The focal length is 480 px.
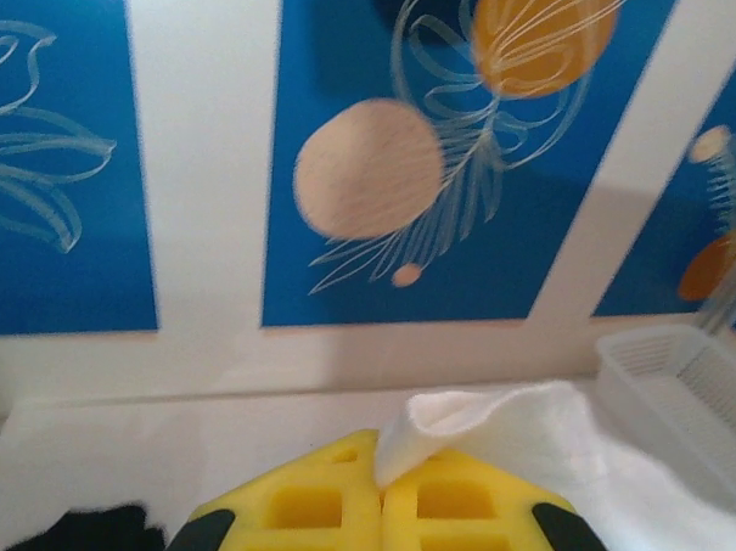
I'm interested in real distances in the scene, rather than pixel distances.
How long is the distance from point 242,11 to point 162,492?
527 mm

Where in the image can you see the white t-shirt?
(498, 432)

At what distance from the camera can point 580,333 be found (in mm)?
811

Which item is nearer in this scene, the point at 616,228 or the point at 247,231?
the point at 247,231

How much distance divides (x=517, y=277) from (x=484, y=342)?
5.01 inches

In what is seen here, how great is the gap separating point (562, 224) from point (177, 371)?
0.563 meters

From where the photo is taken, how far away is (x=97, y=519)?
1.619 feet

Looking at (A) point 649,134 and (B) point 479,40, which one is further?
(A) point 649,134

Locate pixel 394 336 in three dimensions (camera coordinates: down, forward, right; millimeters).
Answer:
(90, 706, 40)

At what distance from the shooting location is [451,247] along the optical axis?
0.631m

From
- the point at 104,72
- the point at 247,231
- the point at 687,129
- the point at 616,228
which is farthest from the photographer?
the point at 616,228

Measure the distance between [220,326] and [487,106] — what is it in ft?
1.375

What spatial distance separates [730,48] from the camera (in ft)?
1.800

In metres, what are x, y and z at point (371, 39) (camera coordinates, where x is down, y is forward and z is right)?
(-0.224, 0.453, 0.004)

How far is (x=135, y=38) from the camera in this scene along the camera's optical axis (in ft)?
1.339

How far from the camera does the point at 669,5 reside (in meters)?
0.501

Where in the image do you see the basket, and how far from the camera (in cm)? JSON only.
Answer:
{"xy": [686, 395], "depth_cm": 85.1}

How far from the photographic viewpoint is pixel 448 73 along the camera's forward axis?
49.0 centimetres

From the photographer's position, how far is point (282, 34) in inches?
17.04
